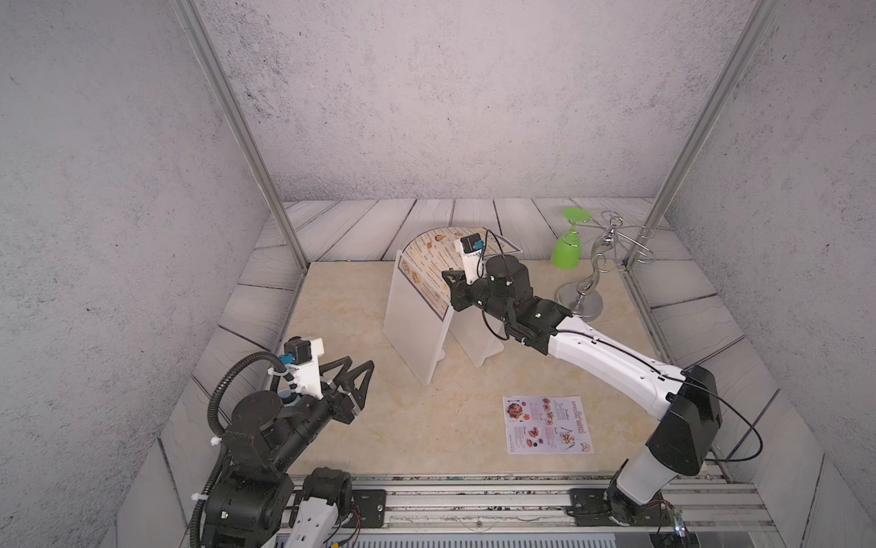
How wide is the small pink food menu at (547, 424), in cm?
14.3
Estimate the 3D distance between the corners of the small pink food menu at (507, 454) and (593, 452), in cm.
20.8
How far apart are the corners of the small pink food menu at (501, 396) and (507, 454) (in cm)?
13.8
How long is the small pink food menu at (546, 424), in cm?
21.3
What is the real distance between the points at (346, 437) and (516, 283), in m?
0.604
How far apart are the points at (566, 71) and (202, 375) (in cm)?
107.8
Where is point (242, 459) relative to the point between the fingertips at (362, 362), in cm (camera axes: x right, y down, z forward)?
-10.0, 7.8, -18.9
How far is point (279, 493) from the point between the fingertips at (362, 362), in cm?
22.9
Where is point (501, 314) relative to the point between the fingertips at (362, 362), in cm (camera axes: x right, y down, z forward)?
24.7, -8.5, -0.2
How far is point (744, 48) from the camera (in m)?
0.754
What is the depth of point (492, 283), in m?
0.577
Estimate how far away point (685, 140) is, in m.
0.929
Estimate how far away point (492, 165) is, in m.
0.999
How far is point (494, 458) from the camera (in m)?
0.823
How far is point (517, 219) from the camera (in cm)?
113.7
